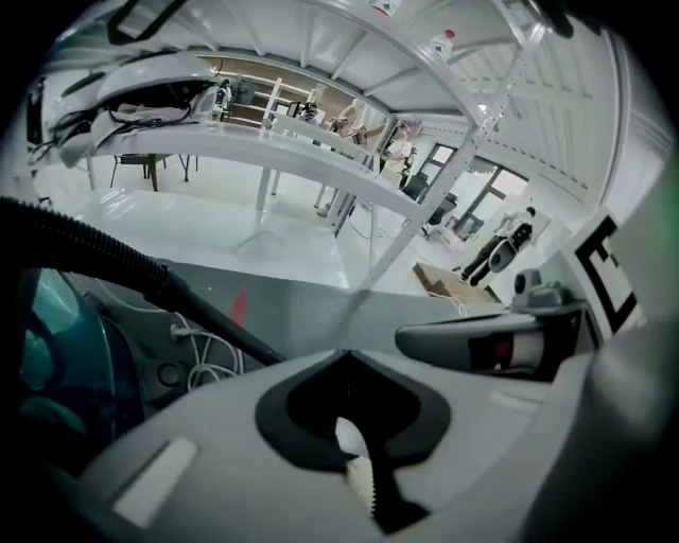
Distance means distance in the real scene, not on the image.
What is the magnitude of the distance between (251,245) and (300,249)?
0.806 ft

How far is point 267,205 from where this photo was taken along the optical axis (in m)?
1.358

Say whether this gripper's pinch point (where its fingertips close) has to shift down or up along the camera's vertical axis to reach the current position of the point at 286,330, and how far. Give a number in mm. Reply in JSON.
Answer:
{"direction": "down", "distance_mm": 104}

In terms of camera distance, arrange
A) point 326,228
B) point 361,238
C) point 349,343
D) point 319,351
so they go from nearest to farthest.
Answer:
point 319,351, point 349,343, point 326,228, point 361,238

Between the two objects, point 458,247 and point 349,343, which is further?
point 458,247

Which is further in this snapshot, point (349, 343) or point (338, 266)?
point (338, 266)

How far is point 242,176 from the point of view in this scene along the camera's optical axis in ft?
5.324

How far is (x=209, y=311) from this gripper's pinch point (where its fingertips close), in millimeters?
221

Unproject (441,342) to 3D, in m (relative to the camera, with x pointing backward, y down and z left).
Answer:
(-0.087, 0.044, -0.062)

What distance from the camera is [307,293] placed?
1.698 feet

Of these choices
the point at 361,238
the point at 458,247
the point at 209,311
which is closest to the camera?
the point at 209,311

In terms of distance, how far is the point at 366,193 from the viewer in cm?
39.4

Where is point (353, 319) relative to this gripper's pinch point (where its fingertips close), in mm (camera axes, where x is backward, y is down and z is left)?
(-413, 107, -28)

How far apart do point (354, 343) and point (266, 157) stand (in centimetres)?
53.4

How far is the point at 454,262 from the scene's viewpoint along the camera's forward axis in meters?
2.916

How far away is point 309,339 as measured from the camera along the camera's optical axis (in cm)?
41.2

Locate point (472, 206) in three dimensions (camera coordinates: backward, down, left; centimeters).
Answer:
(-312.5, -161.9, -317.6)

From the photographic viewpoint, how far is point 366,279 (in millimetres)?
697

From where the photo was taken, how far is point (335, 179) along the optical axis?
351mm

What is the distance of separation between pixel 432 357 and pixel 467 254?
3531mm

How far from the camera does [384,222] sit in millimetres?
2523

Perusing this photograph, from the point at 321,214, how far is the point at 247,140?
1.458 metres

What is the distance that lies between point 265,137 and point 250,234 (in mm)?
503

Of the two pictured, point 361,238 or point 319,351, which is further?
point 361,238

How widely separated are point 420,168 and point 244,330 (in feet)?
20.376

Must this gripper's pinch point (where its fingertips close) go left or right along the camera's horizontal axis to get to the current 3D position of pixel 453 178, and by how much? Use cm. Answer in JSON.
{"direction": "right", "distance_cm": 33.4}

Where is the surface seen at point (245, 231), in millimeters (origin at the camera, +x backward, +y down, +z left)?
(-730, -207, 497)
